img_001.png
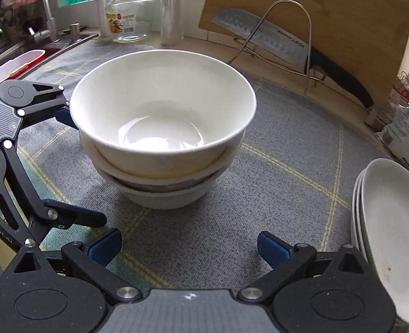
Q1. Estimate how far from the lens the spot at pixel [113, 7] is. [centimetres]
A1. About 33.3 cm.

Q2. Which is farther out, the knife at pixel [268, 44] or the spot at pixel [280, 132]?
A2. The knife at pixel [268, 44].

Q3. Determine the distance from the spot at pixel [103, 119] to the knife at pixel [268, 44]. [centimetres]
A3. About 28.3 cm.

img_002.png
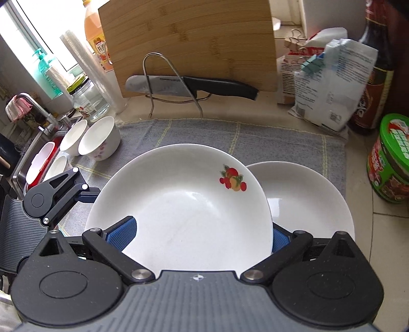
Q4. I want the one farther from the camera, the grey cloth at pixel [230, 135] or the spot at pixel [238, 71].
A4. The grey cloth at pixel [230, 135].

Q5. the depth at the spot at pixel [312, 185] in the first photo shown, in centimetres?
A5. About 19.5 cm.

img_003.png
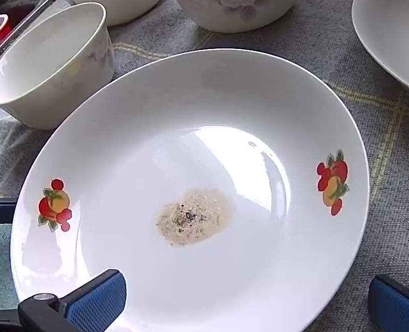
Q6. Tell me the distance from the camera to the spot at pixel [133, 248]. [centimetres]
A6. About 18.0 cm.

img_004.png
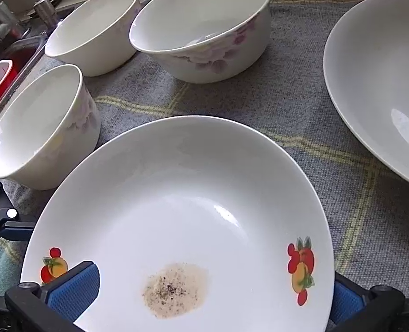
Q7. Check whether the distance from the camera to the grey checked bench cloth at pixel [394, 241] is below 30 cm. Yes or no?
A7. Yes.

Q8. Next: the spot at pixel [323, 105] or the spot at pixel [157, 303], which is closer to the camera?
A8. The spot at pixel [157, 303].

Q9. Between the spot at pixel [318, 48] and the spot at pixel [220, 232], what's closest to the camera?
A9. The spot at pixel [220, 232].

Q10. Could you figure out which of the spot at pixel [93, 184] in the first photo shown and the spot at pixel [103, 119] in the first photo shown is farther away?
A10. The spot at pixel [93, 184] in the first photo shown.

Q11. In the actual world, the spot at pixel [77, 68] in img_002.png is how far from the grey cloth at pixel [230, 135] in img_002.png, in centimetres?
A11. About 79.7 cm.

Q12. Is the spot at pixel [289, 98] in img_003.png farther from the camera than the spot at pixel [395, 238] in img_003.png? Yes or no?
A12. Yes.

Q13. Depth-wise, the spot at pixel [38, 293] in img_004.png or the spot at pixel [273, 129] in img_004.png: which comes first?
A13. The spot at pixel [38, 293] in img_004.png.

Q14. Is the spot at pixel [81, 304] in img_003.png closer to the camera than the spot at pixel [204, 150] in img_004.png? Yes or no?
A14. Yes.

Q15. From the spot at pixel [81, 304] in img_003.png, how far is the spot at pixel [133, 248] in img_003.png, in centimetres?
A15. About 8.1 cm.

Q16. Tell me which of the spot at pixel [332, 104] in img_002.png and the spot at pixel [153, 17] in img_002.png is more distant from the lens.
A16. The spot at pixel [153, 17] in img_002.png.

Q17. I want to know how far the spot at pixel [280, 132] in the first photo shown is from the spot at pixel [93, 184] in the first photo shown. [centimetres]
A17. About 20.8 cm.

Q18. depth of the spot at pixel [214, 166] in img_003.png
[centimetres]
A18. About 19.2 cm.

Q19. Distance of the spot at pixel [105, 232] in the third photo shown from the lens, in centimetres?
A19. About 19.0 cm.

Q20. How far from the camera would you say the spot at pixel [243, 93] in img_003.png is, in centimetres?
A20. About 20.0 cm.

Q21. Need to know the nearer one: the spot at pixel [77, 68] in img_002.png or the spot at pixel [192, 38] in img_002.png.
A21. The spot at pixel [192, 38] in img_002.png.

